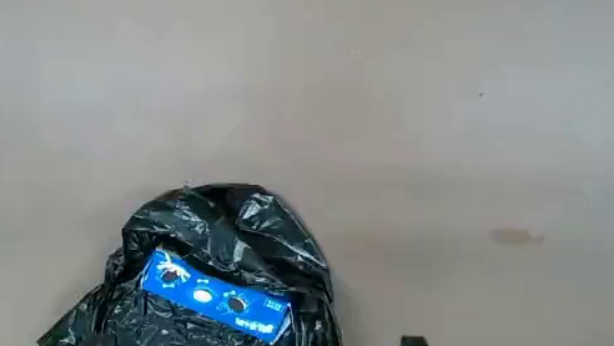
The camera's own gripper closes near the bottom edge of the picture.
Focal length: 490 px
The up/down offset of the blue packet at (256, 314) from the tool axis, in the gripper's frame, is 15.5 cm down.
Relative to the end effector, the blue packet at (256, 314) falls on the left.
